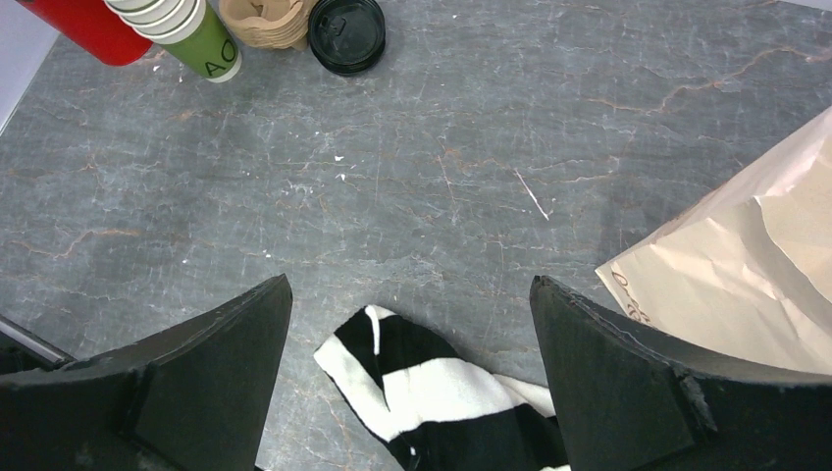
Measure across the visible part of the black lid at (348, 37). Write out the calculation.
Real span: about 9.2 cm
Edge pixels: (308, 37), (385, 37)
Apparent span = 385 - 308 = 77 px
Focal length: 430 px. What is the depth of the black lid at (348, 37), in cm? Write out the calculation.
Distance from the camera = focal length * real span / apparent span = 430 * 9.2 / 77 = 51.4 cm
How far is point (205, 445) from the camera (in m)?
0.089
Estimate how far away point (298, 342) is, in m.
0.475
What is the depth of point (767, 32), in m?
0.469
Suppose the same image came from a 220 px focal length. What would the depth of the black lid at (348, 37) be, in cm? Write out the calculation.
Distance from the camera = focal length * real span / apparent span = 220 * 9.2 / 77 = 26.3 cm
